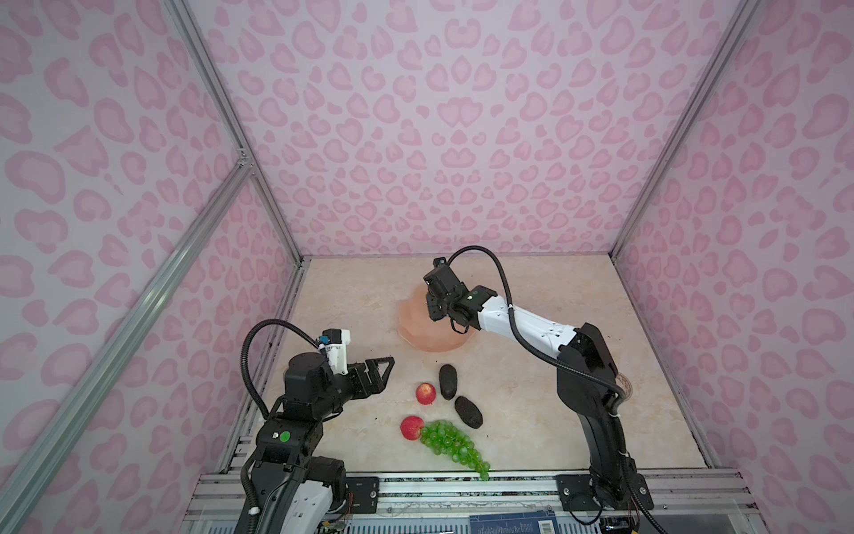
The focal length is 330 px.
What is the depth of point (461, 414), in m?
0.838
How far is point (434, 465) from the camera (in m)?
0.790
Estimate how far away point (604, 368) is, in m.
0.549
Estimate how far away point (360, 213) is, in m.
1.131
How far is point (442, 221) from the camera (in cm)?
115.8
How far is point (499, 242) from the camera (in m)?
1.227
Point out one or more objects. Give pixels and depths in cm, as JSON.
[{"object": "green fake grape bunch", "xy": [440, 436], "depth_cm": 79.4}, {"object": "aluminium corner frame post", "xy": [283, 221], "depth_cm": 113.2}]
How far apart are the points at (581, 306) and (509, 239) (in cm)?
34.1
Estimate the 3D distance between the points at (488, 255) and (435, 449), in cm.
47.3
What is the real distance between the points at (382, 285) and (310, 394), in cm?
64.4
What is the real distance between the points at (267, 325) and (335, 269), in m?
0.648
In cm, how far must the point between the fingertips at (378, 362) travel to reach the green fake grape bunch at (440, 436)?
23.8
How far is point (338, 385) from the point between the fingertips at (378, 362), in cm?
13.0
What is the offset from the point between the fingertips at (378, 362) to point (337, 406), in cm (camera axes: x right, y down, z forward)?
-5.1, 4.8, -13.1
